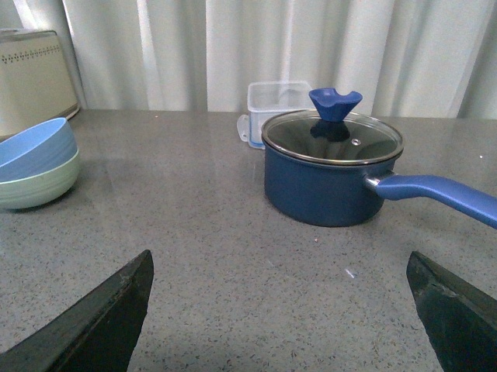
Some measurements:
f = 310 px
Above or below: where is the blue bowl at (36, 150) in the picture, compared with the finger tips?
above
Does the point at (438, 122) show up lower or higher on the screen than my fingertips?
higher
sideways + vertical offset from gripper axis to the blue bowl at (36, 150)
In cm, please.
left: 25.0cm / down: 6.6cm
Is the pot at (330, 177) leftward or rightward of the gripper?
right
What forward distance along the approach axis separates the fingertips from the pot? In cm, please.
21.0cm
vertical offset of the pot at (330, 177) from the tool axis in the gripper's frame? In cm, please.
down: 8.1cm
